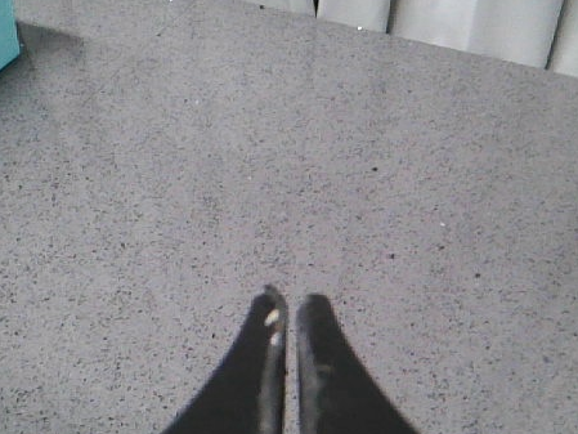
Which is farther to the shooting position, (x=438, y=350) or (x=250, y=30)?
(x=250, y=30)

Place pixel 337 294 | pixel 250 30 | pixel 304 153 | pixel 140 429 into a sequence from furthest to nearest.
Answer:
pixel 250 30
pixel 304 153
pixel 337 294
pixel 140 429

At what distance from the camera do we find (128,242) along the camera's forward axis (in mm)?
461

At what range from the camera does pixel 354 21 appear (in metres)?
0.669

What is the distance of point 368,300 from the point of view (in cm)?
43.3

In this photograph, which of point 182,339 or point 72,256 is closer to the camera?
point 182,339

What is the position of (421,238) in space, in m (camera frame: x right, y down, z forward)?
(0.099, 0.016, 0.472)

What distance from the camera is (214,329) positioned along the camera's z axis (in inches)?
16.30

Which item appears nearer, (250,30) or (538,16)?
(538,16)

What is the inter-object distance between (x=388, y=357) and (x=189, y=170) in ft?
0.722

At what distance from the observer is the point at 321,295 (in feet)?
1.426

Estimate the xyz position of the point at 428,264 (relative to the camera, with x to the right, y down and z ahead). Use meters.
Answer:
(0.100, 0.034, 0.456)

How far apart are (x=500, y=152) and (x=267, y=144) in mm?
201

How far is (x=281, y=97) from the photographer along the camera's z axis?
586mm

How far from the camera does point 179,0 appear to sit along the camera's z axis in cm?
69.8

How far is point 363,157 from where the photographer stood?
53.2 cm

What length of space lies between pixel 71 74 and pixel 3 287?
24.9cm

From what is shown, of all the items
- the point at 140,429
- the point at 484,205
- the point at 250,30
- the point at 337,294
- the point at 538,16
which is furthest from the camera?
the point at 250,30

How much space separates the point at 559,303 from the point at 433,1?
342 millimetres

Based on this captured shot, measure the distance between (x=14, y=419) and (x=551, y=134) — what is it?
47.1cm

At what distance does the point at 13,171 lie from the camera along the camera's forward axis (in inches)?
19.92

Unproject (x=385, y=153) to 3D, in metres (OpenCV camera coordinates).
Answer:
(0.083, -0.054, 0.536)

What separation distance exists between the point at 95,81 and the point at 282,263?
278 mm
